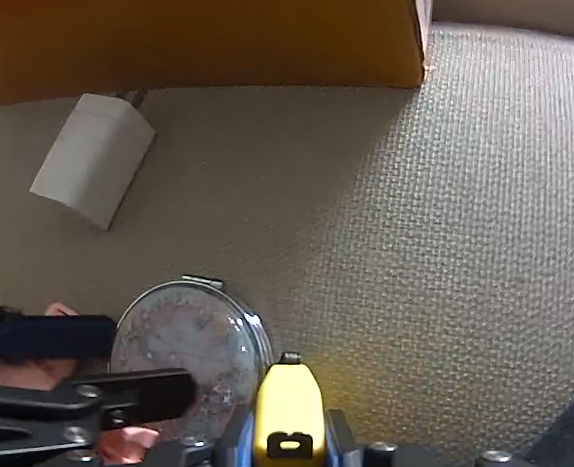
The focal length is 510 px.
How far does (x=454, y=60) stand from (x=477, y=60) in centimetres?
1.1

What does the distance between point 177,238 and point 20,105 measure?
0.18 metres

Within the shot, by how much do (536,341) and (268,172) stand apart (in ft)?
0.43

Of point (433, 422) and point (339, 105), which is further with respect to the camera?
point (339, 105)

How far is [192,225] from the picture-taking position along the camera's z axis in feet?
0.77

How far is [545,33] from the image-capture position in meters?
0.23

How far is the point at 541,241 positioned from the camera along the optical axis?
0.605 feet

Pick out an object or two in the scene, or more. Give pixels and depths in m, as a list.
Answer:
- sofa seat (542, 219): 0.188 m
- small yellow tape measure (287, 420): 0.115 m

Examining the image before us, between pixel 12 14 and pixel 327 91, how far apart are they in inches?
6.25

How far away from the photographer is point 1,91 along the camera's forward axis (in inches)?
11.88

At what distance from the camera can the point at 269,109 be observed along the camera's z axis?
0.807ft

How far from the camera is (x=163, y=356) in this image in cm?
18.7

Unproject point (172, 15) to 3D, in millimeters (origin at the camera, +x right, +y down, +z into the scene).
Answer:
(-48, -94, 206)

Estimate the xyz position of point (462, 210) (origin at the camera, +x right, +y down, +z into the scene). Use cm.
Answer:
(6.9, -1.0, 19.9)

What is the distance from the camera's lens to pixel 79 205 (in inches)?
8.89

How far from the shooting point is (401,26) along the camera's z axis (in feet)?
0.60

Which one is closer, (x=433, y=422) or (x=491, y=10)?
(x=433, y=422)

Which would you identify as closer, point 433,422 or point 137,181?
point 433,422
